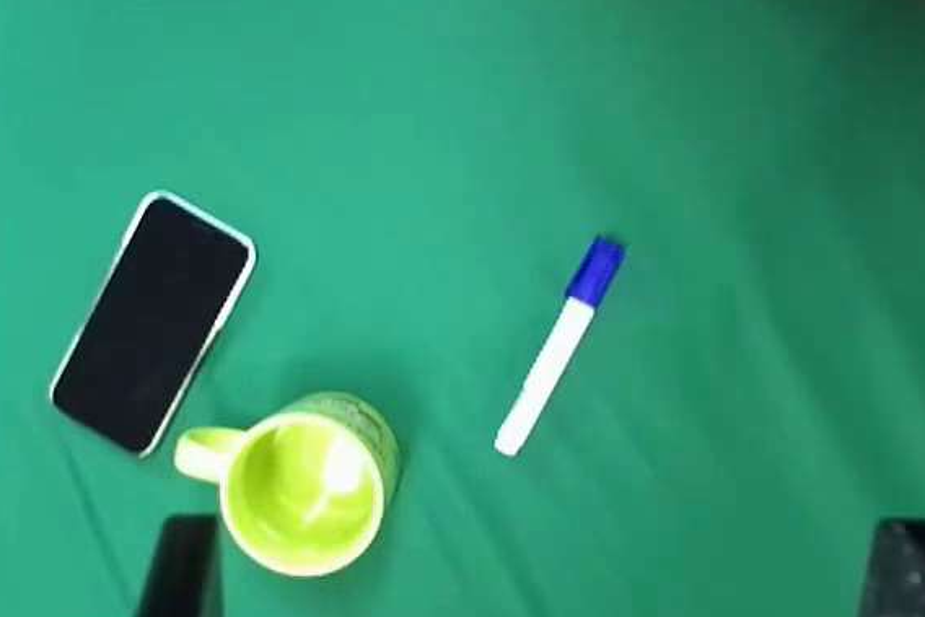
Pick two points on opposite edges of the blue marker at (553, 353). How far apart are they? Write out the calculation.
Real size ≈ 13.4 cm
Opposite edges: (503, 452), (612, 240)
Size in pixels = √((612 − 503)² + (452 − 240)²) = 238 px
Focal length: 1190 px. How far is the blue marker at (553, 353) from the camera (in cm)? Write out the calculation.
Distance from the camera = focal length × real size / size in pixels = 1190 × 13.4 / 238 = 67.0 cm
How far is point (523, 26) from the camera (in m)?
0.65
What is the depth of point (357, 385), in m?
0.70
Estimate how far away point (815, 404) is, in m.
0.66
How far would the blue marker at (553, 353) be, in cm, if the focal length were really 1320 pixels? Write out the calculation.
Distance from the camera = focal length × real size / size in pixels = 1320 × 13.4 / 238 = 74.3 cm
